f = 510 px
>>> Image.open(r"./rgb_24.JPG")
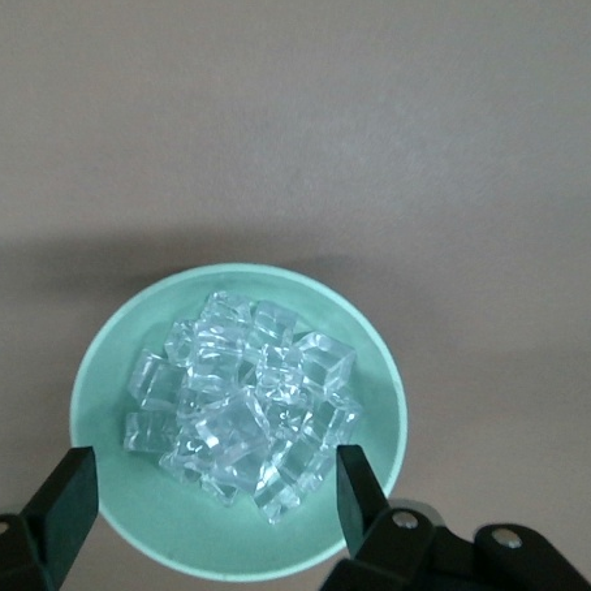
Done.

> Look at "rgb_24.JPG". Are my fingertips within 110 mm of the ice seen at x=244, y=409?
yes
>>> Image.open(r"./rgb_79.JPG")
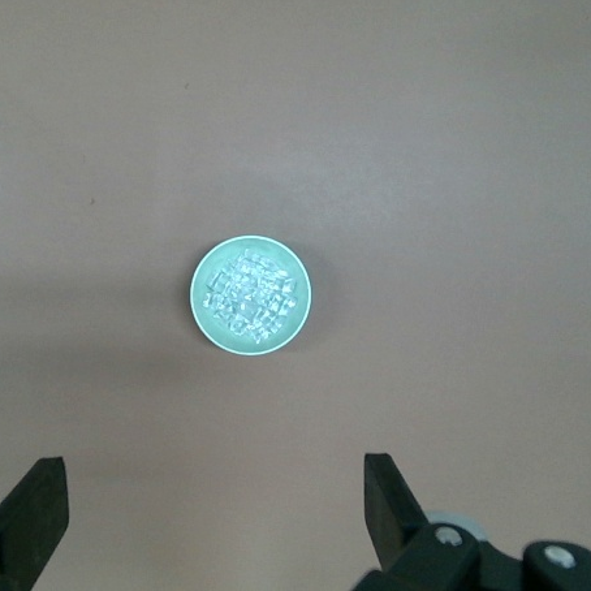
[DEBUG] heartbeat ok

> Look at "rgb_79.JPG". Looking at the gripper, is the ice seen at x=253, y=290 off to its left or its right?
right
